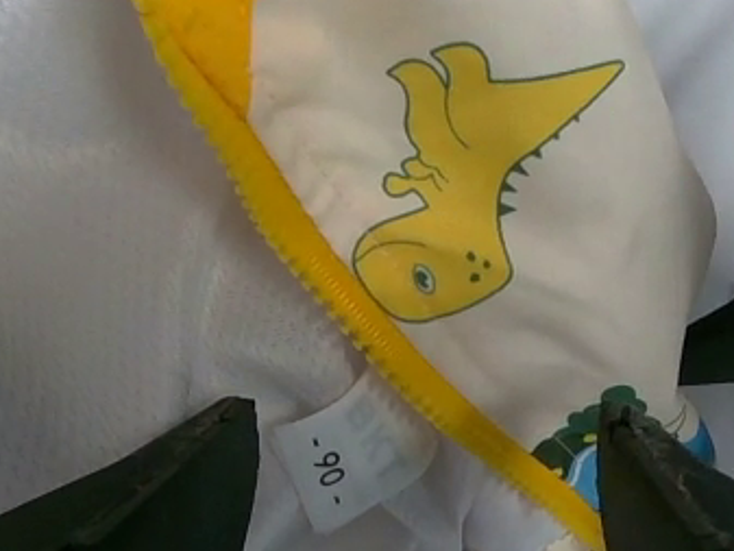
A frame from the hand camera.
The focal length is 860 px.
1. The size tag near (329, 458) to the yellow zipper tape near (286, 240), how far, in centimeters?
It comes to 4 cm.
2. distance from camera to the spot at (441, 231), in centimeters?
Approximately 15 cm.
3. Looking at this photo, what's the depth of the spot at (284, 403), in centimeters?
Somewhere near 16 cm.
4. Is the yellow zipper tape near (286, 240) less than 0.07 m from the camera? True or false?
False
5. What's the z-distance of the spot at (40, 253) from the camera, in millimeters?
Roughly 139 mm from the viewpoint.
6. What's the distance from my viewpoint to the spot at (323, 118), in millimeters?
I'd estimate 141 mm.
